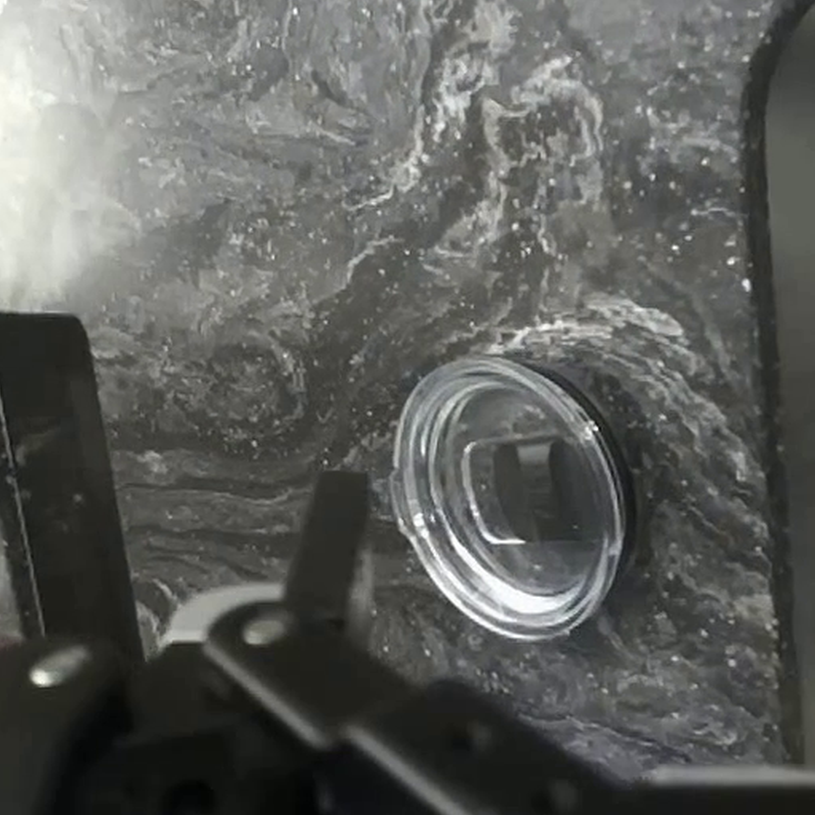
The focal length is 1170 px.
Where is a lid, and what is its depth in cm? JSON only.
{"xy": [511, 482], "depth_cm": 38.6}
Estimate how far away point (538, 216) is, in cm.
34.3
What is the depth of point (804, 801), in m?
0.094
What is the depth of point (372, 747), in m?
0.091
